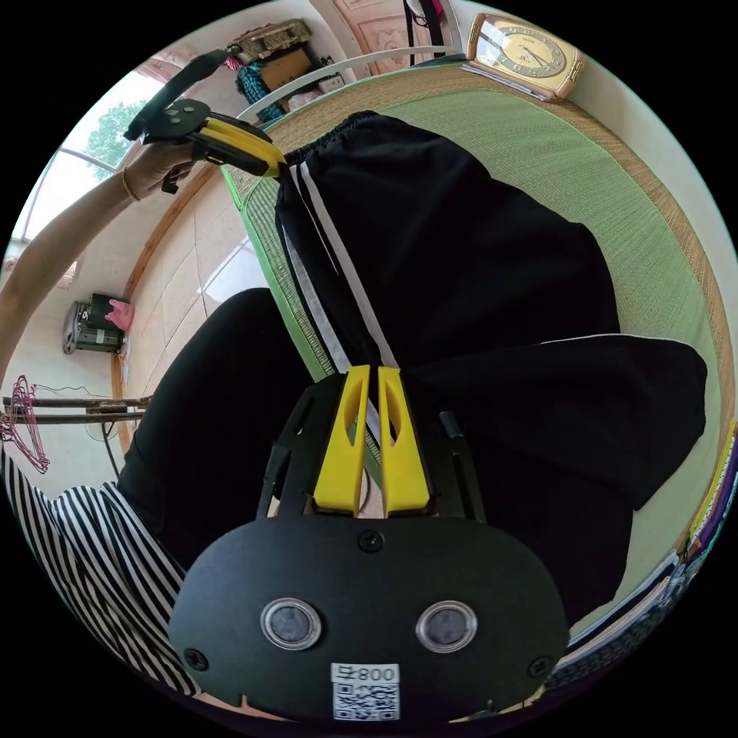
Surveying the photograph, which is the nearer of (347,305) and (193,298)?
(347,305)

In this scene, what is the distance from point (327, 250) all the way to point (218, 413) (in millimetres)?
165

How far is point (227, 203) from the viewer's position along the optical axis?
0.92 metres

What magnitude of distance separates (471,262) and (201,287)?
1.39 m

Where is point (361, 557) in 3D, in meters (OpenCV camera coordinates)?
(-0.002, 0.043, 0.040)

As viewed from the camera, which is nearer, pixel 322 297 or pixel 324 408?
pixel 324 408

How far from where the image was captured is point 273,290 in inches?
7.18

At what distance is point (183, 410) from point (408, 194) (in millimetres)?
266

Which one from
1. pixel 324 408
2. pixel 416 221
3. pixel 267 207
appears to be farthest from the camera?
pixel 267 207

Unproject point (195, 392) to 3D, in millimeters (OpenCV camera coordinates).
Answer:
(-153, 15, 150)

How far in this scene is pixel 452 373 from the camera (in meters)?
0.14

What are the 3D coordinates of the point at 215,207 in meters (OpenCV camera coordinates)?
(-1.055, -1.136, 0.959)

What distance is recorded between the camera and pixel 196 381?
152 millimetres

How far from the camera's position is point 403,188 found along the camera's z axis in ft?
0.46

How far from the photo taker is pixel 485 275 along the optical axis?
132 millimetres

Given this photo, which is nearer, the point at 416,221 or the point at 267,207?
the point at 416,221

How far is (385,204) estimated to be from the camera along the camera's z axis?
0.483 feet

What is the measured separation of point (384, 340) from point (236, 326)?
13.8 cm

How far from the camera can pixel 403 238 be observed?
0.474 feet

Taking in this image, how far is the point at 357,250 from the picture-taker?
0.510 feet

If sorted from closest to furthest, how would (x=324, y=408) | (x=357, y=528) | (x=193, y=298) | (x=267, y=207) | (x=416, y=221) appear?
(x=357, y=528)
(x=324, y=408)
(x=416, y=221)
(x=267, y=207)
(x=193, y=298)

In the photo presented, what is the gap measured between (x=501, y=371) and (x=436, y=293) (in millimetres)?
72

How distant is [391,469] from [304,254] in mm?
161
